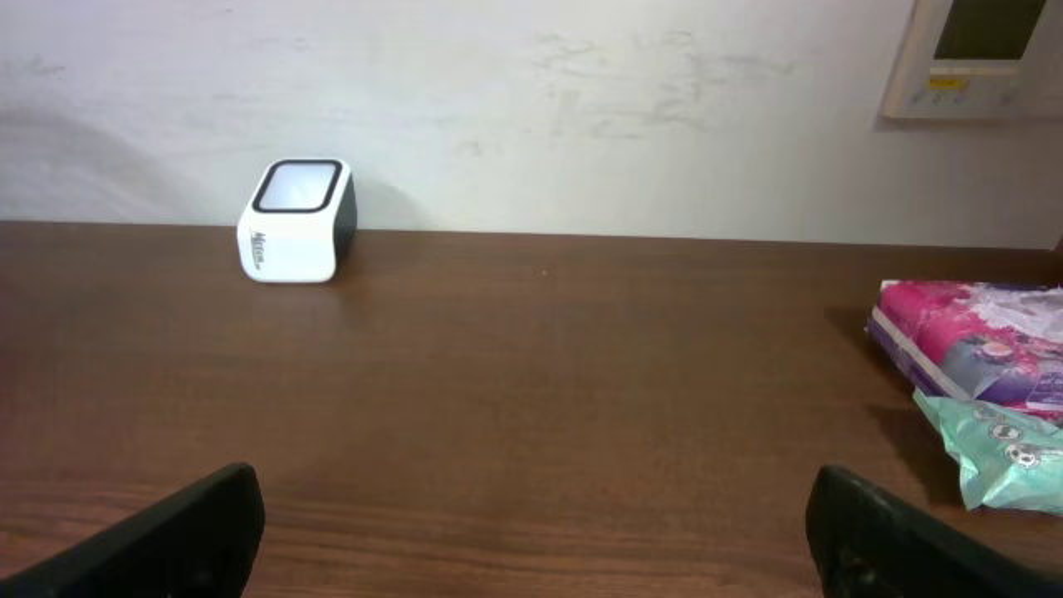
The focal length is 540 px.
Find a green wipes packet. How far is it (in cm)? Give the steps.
Location: (1002, 442)
Endpoints: (984, 503), (992, 404)
Size in the image = √((992 − 984)² + (503 − 404)²) = 99 px
Actual size ≈ 5.7 cm
Depth = focal length × actual size ÷ size in the image = 540 × 5.7 ÷ 99 = 31.1 cm
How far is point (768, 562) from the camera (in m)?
0.273
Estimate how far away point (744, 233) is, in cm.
62.3
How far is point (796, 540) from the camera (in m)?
0.284
